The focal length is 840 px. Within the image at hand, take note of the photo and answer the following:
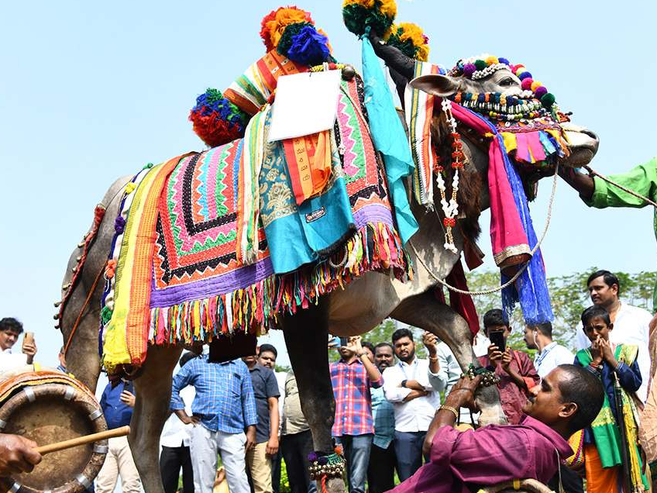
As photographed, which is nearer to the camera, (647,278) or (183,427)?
(183,427)

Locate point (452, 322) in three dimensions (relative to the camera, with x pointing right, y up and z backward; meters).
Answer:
(0.82, -0.50, -5.57)

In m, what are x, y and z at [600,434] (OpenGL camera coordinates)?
(2.18, -1.51, -6.78)

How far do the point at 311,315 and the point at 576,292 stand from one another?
59.6 feet

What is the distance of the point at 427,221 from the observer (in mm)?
5527

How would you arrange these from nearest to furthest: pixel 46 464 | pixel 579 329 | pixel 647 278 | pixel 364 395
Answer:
pixel 46 464 → pixel 579 329 → pixel 364 395 → pixel 647 278

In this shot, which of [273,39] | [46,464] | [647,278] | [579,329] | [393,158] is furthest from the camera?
[647,278]

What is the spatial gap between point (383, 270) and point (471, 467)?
1306mm

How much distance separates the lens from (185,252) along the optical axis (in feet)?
18.2

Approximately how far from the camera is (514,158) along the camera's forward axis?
534 centimetres

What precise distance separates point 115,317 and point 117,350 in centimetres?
25

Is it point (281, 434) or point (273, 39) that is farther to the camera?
point (281, 434)

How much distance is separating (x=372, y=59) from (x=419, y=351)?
17.4 meters

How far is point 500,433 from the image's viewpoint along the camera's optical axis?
4.12 meters

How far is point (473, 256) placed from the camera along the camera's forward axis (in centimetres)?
573

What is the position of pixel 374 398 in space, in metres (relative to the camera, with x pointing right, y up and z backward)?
(0.53, -1.74, -9.65)

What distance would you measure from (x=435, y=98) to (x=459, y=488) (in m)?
2.51

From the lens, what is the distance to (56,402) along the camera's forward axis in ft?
11.9

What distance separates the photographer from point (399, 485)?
4.51m

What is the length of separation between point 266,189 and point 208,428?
452cm

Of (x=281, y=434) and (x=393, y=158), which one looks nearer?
(x=393, y=158)

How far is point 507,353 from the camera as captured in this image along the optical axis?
594 cm

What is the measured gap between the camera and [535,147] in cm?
524
